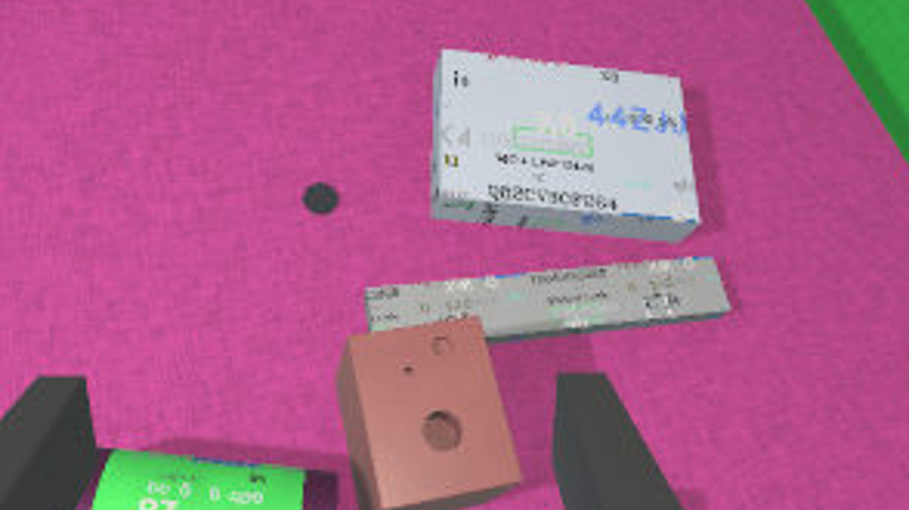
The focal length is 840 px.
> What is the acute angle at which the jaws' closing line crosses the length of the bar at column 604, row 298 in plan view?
About 9°
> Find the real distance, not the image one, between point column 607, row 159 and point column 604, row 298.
About 83 millimeters
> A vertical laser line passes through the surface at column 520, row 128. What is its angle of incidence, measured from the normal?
About 0°
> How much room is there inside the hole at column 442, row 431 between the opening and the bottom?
About 14 millimeters
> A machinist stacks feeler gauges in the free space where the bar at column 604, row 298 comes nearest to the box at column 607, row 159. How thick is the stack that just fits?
About 15 millimeters
